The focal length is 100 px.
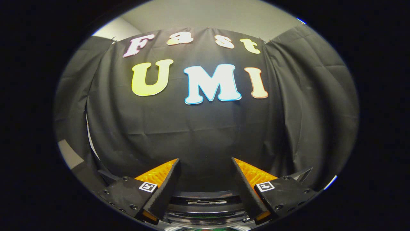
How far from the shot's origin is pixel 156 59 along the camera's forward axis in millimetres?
608

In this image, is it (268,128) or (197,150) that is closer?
(197,150)

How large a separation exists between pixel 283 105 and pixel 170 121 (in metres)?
0.790

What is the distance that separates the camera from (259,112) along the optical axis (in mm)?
682

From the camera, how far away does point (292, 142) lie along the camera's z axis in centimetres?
51.7

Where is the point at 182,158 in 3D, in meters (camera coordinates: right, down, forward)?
(-0.163, 0.277, 0.614)

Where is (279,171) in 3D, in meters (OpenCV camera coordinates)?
(0.585, 0.482, 0.604)

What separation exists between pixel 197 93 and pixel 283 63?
835 millimetres

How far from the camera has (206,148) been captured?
2.065 feet

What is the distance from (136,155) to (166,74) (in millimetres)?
697

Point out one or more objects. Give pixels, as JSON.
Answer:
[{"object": "washing machine", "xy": [205, 202]}]

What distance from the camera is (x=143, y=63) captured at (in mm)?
588

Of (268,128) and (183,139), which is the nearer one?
(183,139)

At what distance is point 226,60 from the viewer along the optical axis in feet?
2.143

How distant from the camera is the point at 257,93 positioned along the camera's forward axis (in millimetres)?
678

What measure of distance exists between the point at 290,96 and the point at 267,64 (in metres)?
0.407

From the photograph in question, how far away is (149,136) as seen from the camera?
59.7 cm
